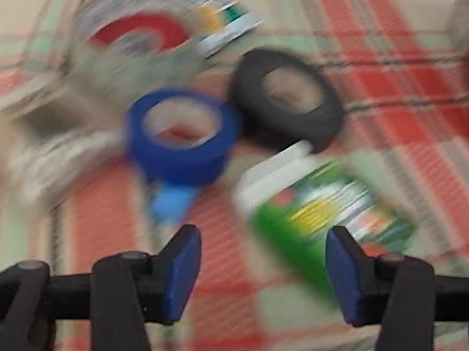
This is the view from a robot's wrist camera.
How broad is the blue tape roll at (x=171, y=161)?
A. 5.0 centimeters B. 3.1 centimeters
A.

Please check if the black tape roll at (x=285, y=102)'s width goes beyond 5 centimeters.
A. Yes B. No
A.

Range to the small packet at (x=45, y=133)?
A. 21.4 centimeters B. 12.2 centimeters
A.

Estimate how far the black tape roll at (x=285, y=102) lies from the blue tape roll at (x=171, y=161) in the physical scene.
A. 12.5 centimeters B. 18.1 centimeters C. 8.6 centimeters
C.

Which of these two is further from the camera: the blue tape roll at (x=171, y=161), the black tape roll at (x=285, y=102)?
A. the black tape roll B. the blue tape roll
A.

